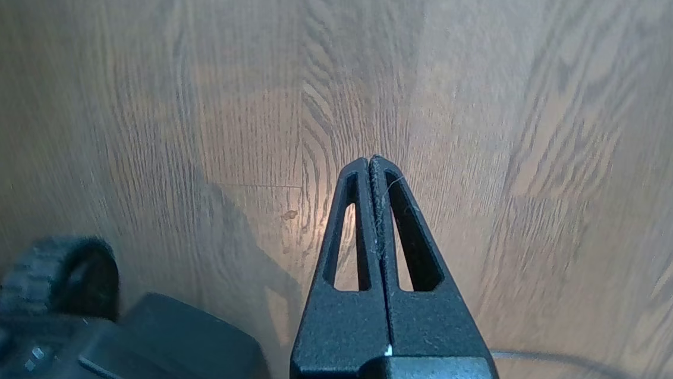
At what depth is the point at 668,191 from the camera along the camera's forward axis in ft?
1.56

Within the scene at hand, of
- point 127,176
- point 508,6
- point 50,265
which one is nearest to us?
point 508,6

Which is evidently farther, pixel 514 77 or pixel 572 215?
pixel 572 215

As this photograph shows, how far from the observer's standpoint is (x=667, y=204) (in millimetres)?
482

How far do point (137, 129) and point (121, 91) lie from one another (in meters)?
0.04

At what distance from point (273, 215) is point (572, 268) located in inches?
16.15

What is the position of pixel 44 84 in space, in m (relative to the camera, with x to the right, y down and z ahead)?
(-0.330, -0.118, 0.429)

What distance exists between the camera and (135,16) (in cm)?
39.9

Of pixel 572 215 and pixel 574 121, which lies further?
pixel 572 215

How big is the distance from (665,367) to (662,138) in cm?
39.9

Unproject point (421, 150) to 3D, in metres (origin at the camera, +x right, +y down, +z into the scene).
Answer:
(0.100, -0.046, 0.450)

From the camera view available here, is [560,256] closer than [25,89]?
No

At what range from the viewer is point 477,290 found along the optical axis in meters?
0.53

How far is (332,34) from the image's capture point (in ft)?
1.32

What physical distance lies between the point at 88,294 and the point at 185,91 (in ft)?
0.88

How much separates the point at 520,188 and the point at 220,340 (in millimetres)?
430

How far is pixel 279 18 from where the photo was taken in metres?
0.40

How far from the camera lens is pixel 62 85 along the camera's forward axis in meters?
0.43

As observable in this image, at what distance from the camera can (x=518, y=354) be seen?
577mm

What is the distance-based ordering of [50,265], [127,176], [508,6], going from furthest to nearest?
[127,176] > [50,265] > [508,6]

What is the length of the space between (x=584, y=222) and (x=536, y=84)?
0.655 feet

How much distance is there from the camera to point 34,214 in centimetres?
49.9

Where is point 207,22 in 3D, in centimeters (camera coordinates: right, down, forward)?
(-13.7, -17.5, 40.0)
